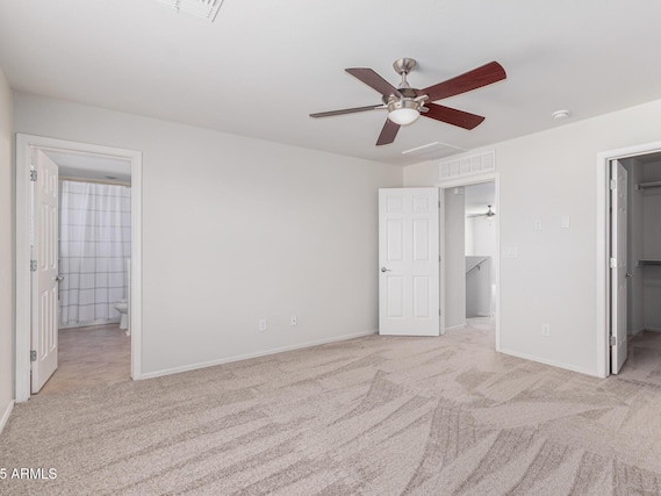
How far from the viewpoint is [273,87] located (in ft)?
9.18

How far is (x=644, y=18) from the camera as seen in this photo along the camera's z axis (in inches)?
73.5

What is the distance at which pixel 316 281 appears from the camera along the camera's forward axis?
4.55 m

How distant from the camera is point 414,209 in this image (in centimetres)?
496

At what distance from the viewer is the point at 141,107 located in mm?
3241

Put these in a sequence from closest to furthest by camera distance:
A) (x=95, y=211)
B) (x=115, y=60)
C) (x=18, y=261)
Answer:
1. (x=115, y=60)
2. (x=18, y=261)
3. (x=95, y=211)

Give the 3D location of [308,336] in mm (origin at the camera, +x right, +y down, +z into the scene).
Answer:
(-260, 1067, 4469)

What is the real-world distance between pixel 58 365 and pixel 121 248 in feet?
8.62

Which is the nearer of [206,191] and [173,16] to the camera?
[173,16]

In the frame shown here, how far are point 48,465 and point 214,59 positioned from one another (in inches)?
101

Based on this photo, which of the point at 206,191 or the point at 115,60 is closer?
the point at 115,60

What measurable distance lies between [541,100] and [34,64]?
3695mm

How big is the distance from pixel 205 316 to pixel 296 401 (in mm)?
1436

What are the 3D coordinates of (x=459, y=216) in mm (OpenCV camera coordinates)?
(1931, -468, 5424)

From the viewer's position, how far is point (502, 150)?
4.06m

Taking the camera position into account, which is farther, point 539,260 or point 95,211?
point 95,211

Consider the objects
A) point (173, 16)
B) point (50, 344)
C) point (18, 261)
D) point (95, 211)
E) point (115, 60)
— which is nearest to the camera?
point (173, 16)

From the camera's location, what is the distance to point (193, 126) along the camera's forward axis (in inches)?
146

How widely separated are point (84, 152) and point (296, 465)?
302 centimetres

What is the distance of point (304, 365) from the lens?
3745 mm

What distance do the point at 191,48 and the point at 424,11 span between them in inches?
54.5

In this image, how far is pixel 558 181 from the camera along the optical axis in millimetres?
3576

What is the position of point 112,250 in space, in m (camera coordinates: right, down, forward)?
(-3.49, 0.04, 6.08)
